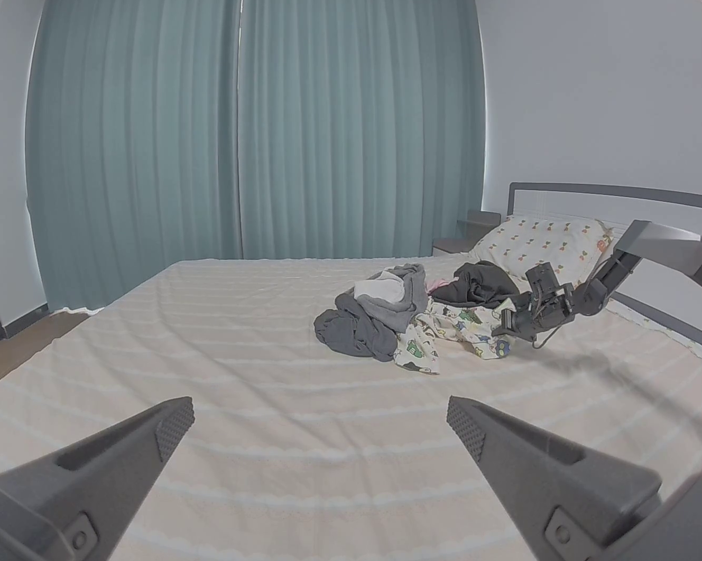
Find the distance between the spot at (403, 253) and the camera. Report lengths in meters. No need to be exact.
1.8
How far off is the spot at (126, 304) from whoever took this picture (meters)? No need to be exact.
0.8
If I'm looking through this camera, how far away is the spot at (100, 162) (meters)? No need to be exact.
1.2
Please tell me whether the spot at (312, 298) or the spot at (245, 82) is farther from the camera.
spot at (245, 82)
